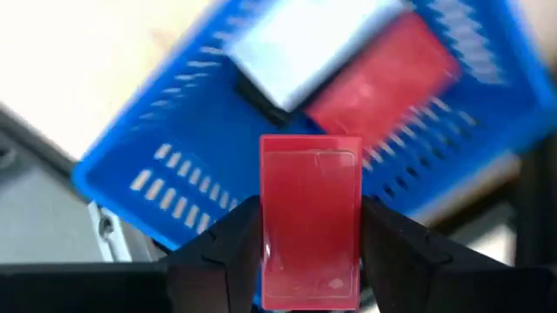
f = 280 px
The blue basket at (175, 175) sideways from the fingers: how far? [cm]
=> 6.6 cm left
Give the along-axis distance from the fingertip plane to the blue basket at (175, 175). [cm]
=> 4.0 cm
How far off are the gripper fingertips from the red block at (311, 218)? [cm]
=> 1.1 cm
